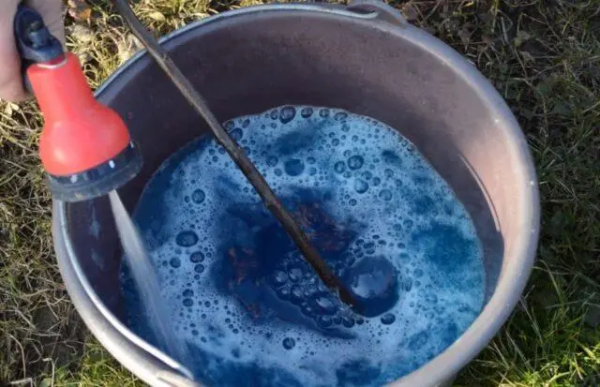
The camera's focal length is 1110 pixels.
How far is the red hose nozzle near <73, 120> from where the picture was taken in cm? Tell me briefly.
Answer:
The camera is separated from the red hose nozzle near <73, 120> by 72.8 cm.
